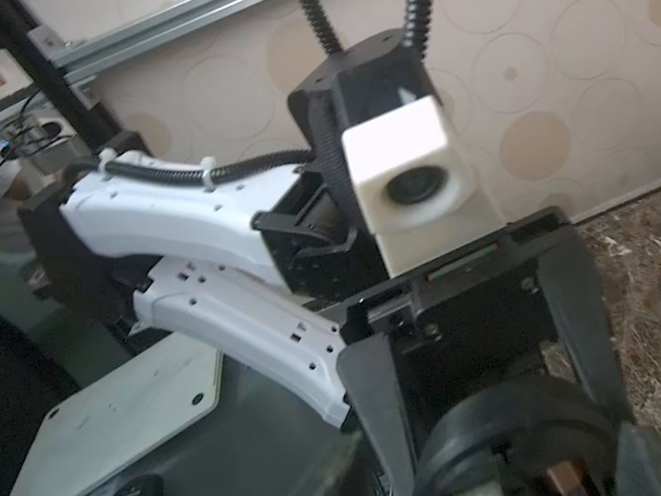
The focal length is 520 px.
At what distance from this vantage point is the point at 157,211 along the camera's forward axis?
0.391m

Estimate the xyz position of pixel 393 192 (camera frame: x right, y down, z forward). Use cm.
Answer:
(1.9, -1.6, 16.1)

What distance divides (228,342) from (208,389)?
0.342 m

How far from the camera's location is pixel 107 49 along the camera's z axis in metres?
0.643

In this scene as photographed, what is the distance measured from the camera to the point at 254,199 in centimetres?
36.4

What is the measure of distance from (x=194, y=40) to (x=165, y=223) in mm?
328

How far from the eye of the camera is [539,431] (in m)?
0.125

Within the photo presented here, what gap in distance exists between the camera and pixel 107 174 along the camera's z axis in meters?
0.432

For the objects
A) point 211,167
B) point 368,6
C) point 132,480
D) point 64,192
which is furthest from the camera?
point 132,480

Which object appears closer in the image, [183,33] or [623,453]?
[623,453]

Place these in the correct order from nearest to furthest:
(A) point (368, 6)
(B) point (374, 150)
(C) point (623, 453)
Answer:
(C) point (623, 453), (B) point (374, 150), (A) point (368, 6)

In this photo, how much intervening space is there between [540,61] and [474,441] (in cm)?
58.9

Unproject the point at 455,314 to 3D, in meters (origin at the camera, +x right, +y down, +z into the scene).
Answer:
(0.047, 0.023, 0.198)

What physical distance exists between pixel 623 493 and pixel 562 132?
65.4 cm

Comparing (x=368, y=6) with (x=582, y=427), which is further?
(x=368, y=6)

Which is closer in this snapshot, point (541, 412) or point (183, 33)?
point (541, 412)

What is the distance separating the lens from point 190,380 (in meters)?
0.848

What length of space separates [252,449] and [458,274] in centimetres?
56.5

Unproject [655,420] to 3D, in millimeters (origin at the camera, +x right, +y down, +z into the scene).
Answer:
(295, 152, 445)

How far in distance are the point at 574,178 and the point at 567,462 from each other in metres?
0.648

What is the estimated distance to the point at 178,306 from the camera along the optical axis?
0.473 meters

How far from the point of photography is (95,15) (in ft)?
2.109

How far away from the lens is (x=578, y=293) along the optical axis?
0.170 meters
